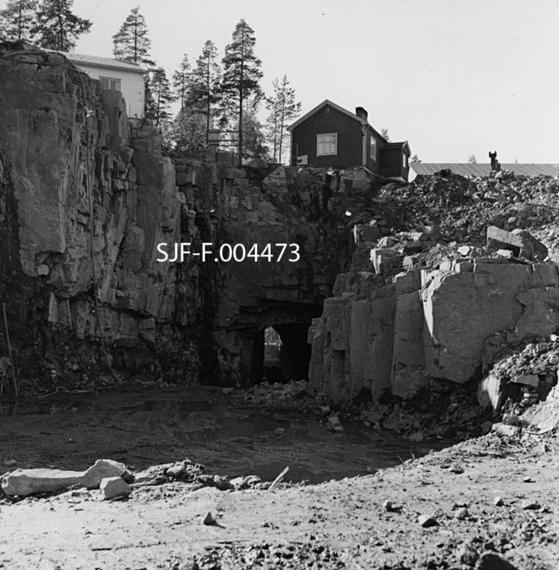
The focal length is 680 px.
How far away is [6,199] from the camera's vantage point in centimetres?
2264

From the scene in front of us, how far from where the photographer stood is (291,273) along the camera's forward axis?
30609mm

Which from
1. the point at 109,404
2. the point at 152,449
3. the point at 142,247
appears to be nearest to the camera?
the point at 152,449

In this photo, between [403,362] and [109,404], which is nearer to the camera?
[403,362]

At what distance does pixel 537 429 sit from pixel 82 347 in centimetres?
1726

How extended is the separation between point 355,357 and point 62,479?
34.6 feet

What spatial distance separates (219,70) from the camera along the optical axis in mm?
46344

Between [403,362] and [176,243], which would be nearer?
[403,362]

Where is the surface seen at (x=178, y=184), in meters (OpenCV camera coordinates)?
(-4.53, -4.49, 30.22)

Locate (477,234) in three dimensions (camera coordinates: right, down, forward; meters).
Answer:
(7.28, -1.86, 24.84)

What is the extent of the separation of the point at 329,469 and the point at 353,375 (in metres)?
6.47

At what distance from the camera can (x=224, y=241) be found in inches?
1219

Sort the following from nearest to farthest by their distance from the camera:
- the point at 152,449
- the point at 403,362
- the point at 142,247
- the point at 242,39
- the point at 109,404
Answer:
1. the point at 152,449
2. the point at 403,362
3. the point at 109,404
4. the point at 142,247
5. the point at 242,39

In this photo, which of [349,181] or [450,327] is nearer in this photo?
[450,327]

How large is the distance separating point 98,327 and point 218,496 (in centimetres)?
1786

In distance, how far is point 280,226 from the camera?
31.2 meters

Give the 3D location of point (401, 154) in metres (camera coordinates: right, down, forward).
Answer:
(7.04, -7.50, 38.94)

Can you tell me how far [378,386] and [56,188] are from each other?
12.8 metres

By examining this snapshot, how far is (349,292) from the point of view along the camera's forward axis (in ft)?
71.7

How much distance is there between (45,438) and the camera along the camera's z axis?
15641 mm

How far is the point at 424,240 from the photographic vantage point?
78.2ft

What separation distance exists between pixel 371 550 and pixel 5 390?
58.7 ft

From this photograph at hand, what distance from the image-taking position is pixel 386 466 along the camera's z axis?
12.8m
